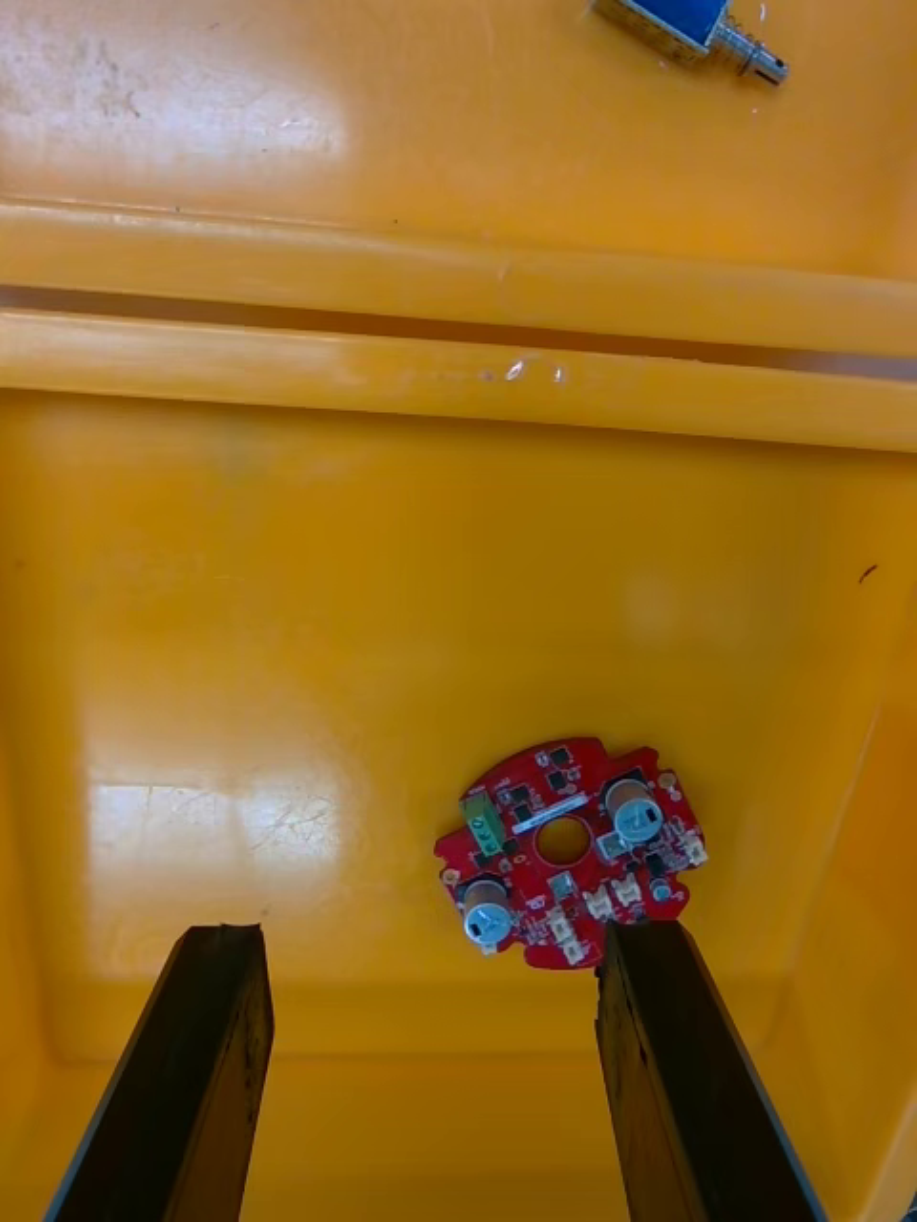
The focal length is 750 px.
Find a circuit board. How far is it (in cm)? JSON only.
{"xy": [545, 850], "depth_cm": 27.0}
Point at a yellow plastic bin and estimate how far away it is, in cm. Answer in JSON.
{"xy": [323, 430], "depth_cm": 21.6}
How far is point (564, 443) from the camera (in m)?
0.222
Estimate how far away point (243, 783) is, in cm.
25.7
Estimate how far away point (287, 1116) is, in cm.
29.3
